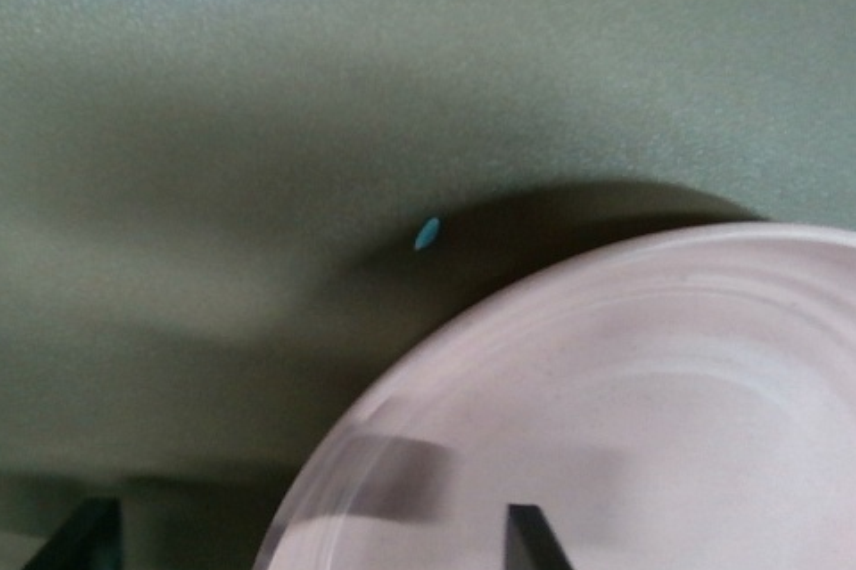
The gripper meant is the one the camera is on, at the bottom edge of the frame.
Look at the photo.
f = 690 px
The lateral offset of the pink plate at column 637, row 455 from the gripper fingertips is 3.0 in right.
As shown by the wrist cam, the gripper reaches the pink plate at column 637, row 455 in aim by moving up.
